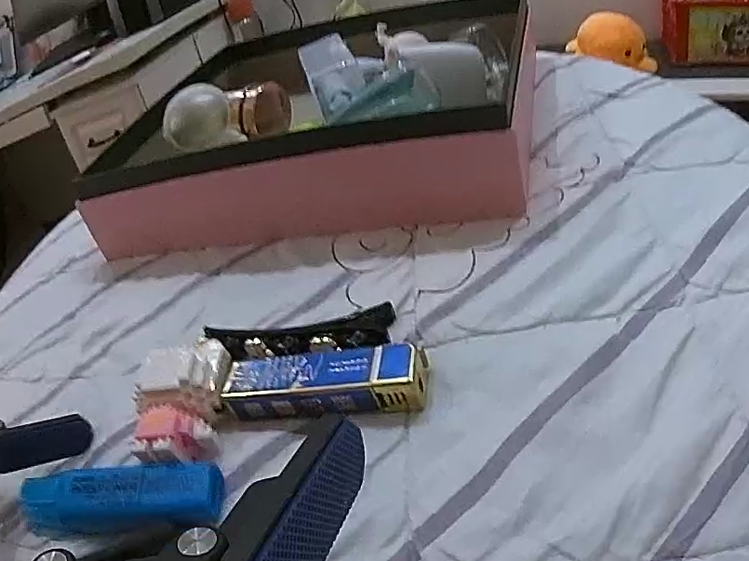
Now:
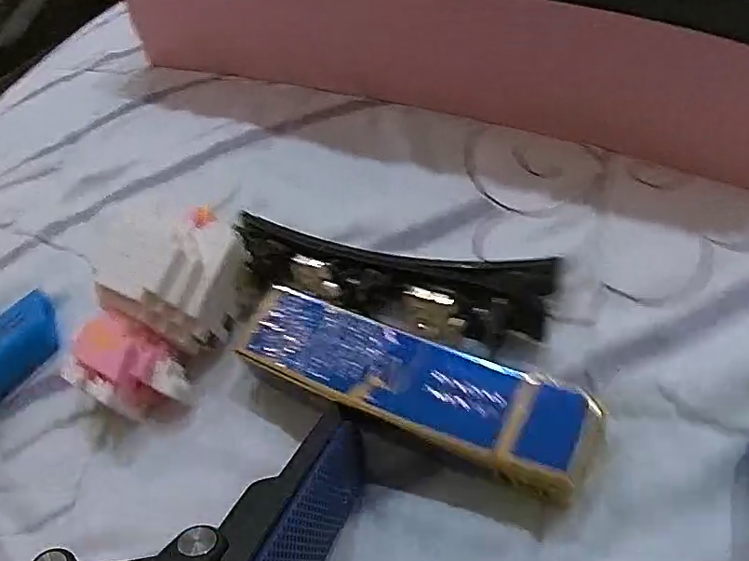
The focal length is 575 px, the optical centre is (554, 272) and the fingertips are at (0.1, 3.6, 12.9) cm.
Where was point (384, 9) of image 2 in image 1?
[261, 181]
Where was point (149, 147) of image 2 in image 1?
[132, 305]
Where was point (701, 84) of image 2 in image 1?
[447, 166]
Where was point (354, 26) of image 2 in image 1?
[246, 196]
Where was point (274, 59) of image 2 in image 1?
[198, 232]
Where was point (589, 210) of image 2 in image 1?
[406, 258]
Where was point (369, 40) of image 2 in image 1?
[257, 202]
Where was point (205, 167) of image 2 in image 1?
[177, 304]
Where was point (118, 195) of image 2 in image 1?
[121, 336]
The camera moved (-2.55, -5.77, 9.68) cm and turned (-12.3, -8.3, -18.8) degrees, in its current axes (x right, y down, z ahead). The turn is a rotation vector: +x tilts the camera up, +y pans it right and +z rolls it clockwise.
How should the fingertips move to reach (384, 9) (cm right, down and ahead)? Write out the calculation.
Same point in image 1: (261, 181)
Lens distortion: significant, but it mostly cancels in the depth
Without the rotation = (261, 181) rotated by (12.3, 8.3, 18.8) degrees = (406, -21)
Disparity in y = -21 - 9 = -30 px
Pixels from centre = -21 - 272 = -293 px
Depth = (focal length * move down - pixels from centre * move ahead) / disparity = (575 * (-5.77) - (-293) * 9.68) / (-30) = (-3317.75 - (-2836.24)) / (-30) = -481.51 / (-30) = 16.1 cm
Right of the camera ~ -5.3 cm
Down from the camera ~ -8.3 cm
From the fingertips = (right, down, depth) - fingertips = (-5.3, -8.3, 16.1) - (0.1, 3.6, 12.9) = (-5.4, -11.9, 3.2) cm
Between the fingers? no
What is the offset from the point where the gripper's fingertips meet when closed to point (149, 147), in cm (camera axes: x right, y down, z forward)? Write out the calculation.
Same point in image 1: (132, 305)
Lens distortion: too large to triangulate
Depth ~ 16.6 cm
Right of the camera ~ -14.6 cm
Down from the camera ~ -4.5 cm
From the fingertips = (right, down, depth) - fingertips = (-14.6, -4.5, 16.6) - (0.1, 3.6, 12.9) = (-14.7, -8.1, 3.7) cm
Between the fingers? no
